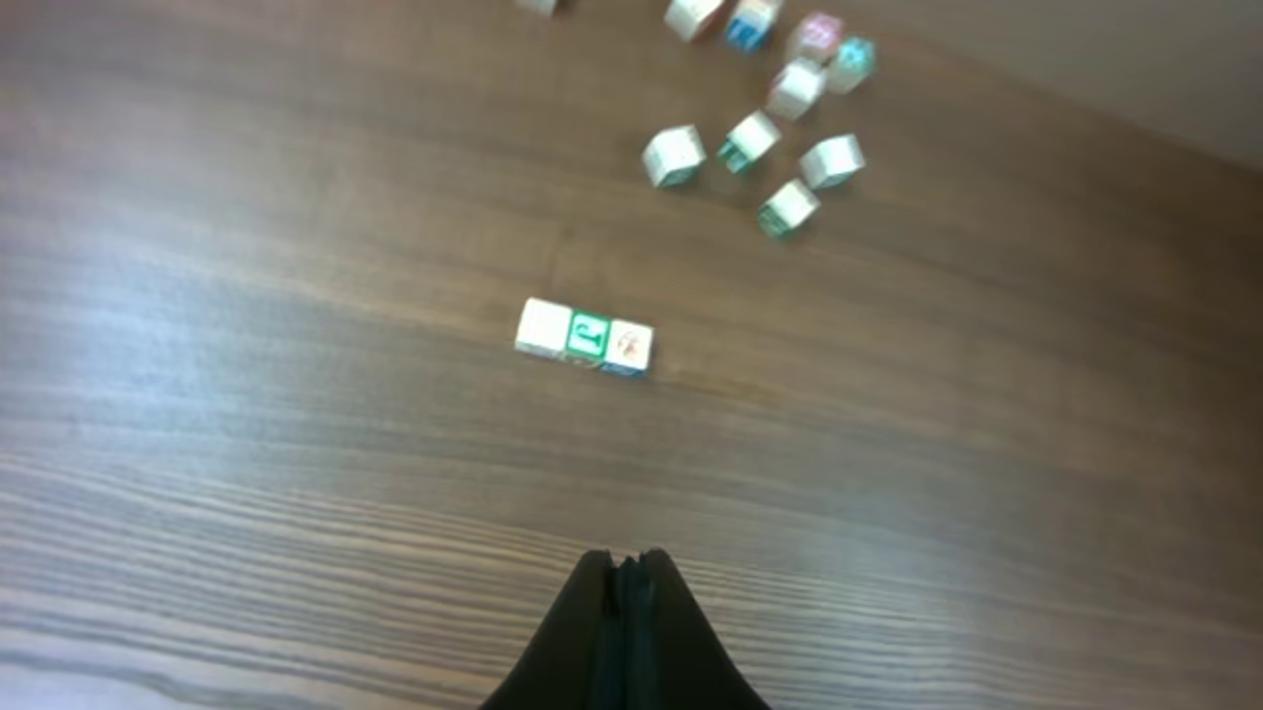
Along the viewing direction, how far away is the pale cube at [673, 154]?
=> about 0.492 m
Across, is the pale cube at [673, 154] bigger than 0.091 m? True or false?
=> false
